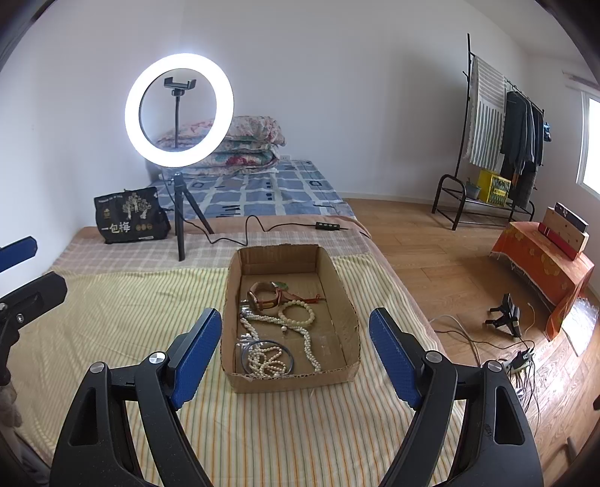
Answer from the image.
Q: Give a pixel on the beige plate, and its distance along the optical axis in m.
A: Not in view.
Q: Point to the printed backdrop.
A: Printed backdrop not found.
Q: How far away does the spot at pixel (x=393, y=91) sit from the point where this was shot (m)?
A: 1.34 meters.
Q: From this vantage point, how far off is the spot at pixel (x=282, y=66) (m)?
A: 1.22 meters.
Q: Locate the black snack bag and estimate the distance from the camera (m).
A: (x=128, y=219), 0.51 meters
Q: Point to a shallow cardboard box, then give the depth in m.
A: (x=339, y=300), 0.34 meters
